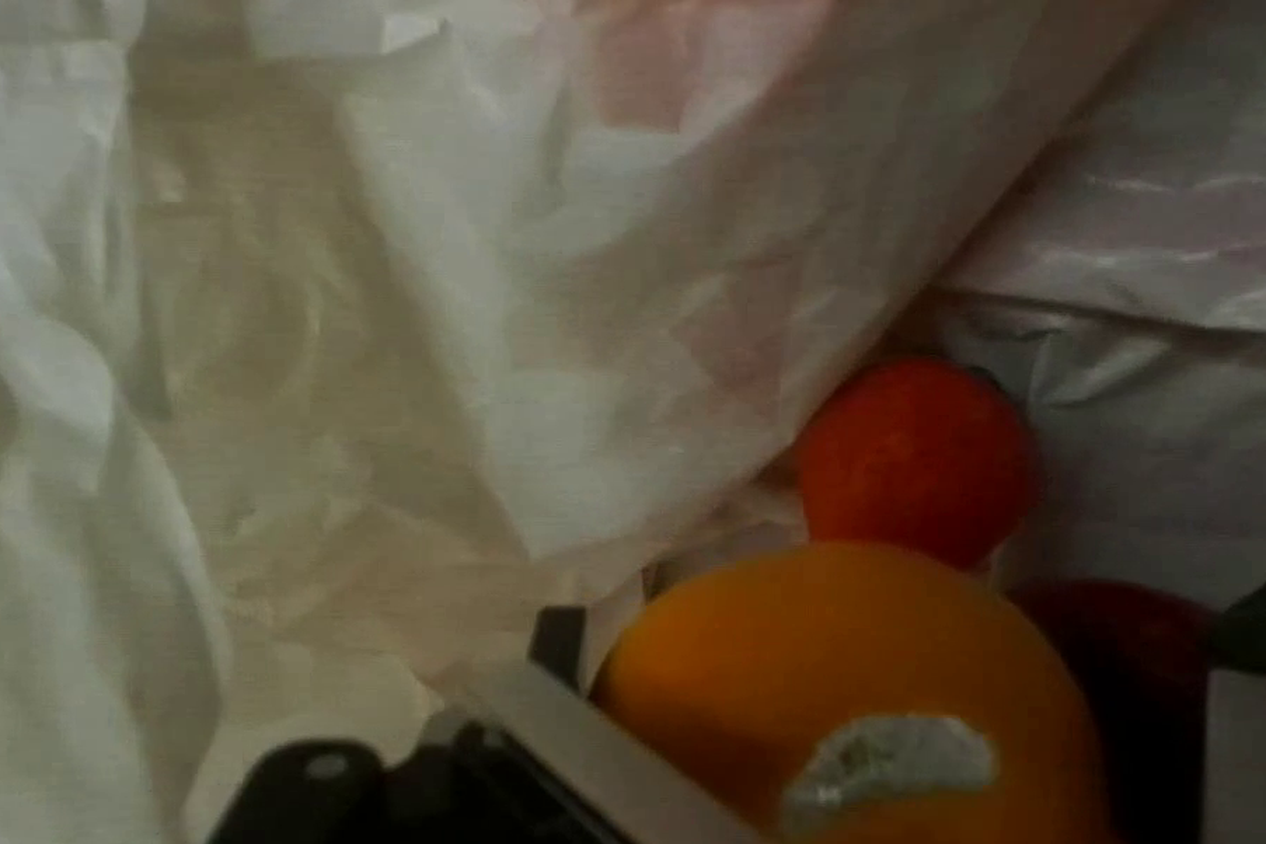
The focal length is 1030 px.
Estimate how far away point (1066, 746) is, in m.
0.126
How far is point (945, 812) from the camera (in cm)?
11.8
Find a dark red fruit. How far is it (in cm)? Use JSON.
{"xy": [1129, 633], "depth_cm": 15.3}
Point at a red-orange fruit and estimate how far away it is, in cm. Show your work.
Pixel: (911, 456)
Opposite edges: (800, 434), (1035, 481)
Size in the image = √((1035 − 800)² + (481 − 434)²) = 240 px
Real size ≈ 4.6 cm
Distance from the camera = focal length × real size / size in the image = 1030 × 4.6 / 240 = 19.7 cm
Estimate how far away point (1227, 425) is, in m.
0.193
